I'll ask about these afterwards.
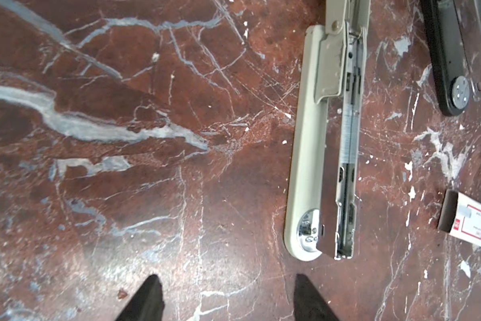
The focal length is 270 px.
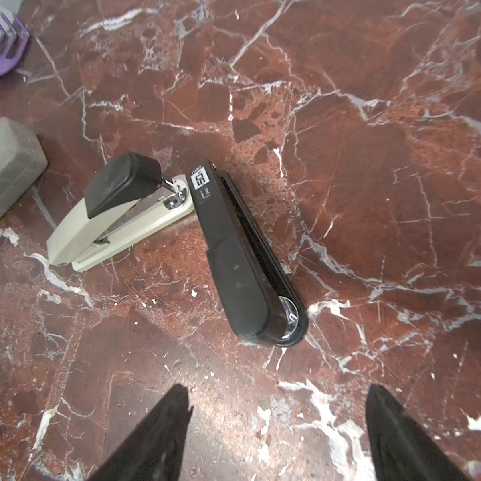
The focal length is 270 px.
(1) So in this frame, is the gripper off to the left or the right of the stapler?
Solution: right
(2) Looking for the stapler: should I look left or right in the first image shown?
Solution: right
